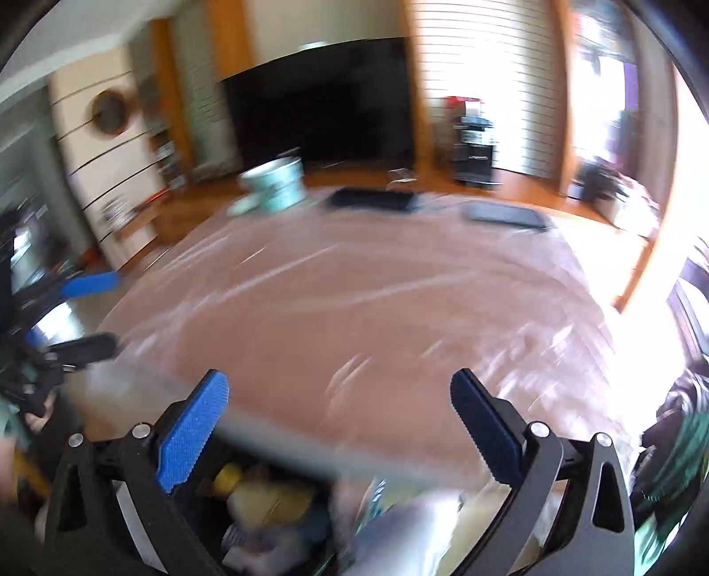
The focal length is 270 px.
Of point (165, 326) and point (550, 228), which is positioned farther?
point (550, 228)

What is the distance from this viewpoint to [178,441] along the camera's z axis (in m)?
0.065

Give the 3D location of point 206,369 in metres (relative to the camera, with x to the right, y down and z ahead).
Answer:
(-0.131, 0.069, 0.237)

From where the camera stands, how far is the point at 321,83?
1.129m

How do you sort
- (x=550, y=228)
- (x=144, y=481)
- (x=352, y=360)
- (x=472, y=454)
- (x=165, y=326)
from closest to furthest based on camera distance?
(x=144, y=481), (x=472, y=454), (x=352, y=360), (x=165, y=326), (x=550, y=228)

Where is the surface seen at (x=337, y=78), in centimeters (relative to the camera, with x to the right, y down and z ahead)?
(-1.9, -115.8, 108.9)

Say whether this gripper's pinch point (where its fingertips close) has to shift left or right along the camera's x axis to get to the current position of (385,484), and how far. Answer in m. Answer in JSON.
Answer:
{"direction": "right", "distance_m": 0.026}

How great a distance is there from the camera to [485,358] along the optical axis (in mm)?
206

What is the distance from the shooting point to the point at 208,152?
202.4 cm

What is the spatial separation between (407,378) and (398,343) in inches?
1.41

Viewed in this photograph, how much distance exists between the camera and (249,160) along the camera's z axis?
5.296 feet

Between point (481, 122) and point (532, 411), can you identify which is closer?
point (532, 411)

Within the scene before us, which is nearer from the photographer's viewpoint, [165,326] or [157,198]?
[165,326]

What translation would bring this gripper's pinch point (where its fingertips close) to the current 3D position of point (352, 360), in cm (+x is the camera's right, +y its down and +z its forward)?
(0.8, 1.6, 9.9)

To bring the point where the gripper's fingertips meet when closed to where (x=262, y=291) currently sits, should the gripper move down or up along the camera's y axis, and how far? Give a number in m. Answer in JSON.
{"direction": "up", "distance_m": 0.045}

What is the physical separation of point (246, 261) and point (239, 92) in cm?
160.6

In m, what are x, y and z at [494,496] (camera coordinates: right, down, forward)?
(0.103, 0.133, 0.125)

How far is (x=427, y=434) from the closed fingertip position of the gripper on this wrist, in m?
0.094

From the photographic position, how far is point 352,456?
16.7 centimetres

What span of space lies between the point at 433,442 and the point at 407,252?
231 mm

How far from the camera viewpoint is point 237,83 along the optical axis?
1.212m

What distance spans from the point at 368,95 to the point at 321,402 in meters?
1.465

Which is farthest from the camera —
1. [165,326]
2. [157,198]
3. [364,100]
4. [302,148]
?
[157,198]

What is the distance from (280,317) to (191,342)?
0.106 metres

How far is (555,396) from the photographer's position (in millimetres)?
162

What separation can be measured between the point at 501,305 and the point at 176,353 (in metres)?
0.348

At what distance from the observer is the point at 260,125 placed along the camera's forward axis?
4.614ft
